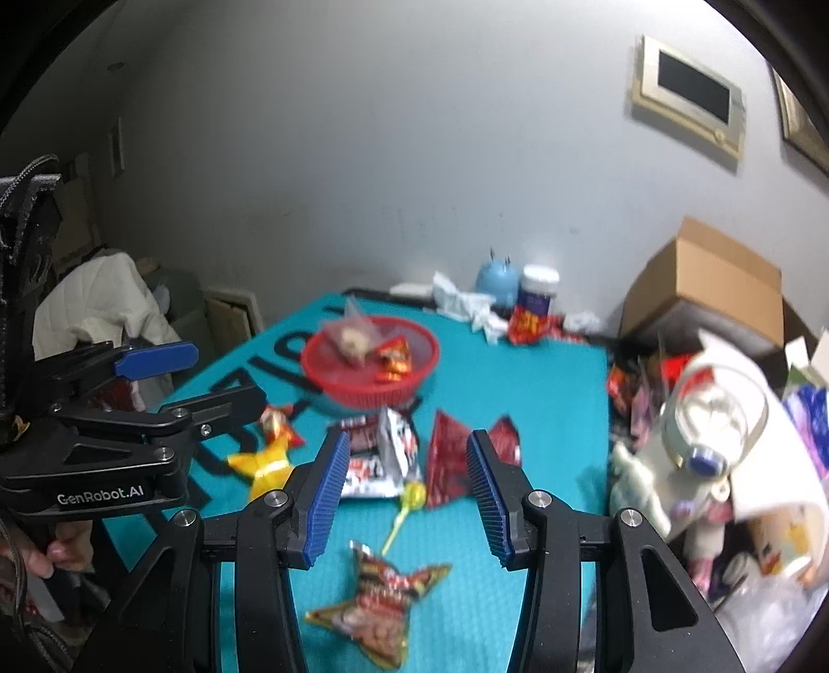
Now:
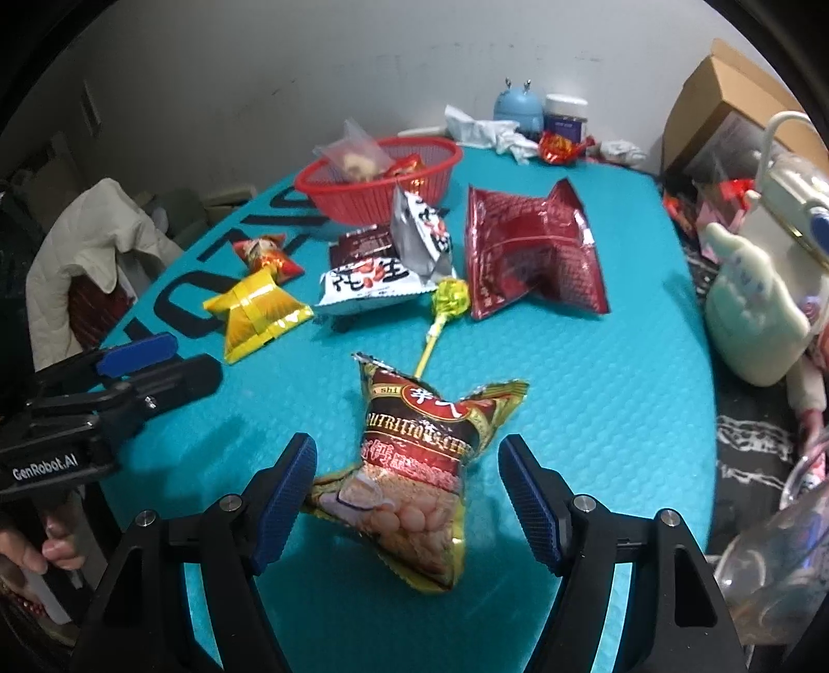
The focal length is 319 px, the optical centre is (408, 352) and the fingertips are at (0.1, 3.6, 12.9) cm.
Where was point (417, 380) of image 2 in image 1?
[386, 559]
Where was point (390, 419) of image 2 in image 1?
[371, 585]
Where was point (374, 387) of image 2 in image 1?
[362, 565]
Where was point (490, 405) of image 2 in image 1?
[427, 577]
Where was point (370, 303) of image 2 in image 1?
[358, 496]
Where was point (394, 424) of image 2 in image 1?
[373, 588]
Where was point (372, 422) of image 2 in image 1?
[361, 585]
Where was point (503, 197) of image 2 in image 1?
[459, 430]
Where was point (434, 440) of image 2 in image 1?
[394, 597]
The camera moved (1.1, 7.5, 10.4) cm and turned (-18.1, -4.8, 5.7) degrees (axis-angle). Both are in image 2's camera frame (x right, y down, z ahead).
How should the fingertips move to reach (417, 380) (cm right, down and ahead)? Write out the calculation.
Match in image 1: (386, 559)
Lens distortion: too large to triangulate
Depth: about 13.4 cm
Right of the camera = (x - centre x) * depth / focal length = (417 - 408) * 13.4 / 319 = 0.4 cm
Down from the camera = (y - centre y) * depth / focal length = (380 - 352) * 13.4 / 319 = 1.2 cm
Offset = (right, down, depth) - fingertips = (0.4, 1.2, 13.4) - (0.1, 3.6, 12.9) = (0.3, -2.4, 0.5) cm
Is that point where the fingertips would close? no
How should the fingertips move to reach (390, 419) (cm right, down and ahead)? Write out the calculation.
Match in image 1: (371, 585)
Lens distortion: too large to triangulate
Depth: about 11.4 cm
Right of the camera = (x - centre x) * depth / focal length = (390 - 408) * 11.4 / 319 = -0.6 cm
Down from the camera = (y - centre y) * depth / focal length = (419 - 352) * 11.4 / 319 = 2.4 cm
Offset = (right, down, depth) - fingertips = (-0.6, 2.4, 11.4) - (0.1, 3.6, 12.9) = (-0.7, -1.2, -1.5) cm
Is that point where the fingertips would close? maybe
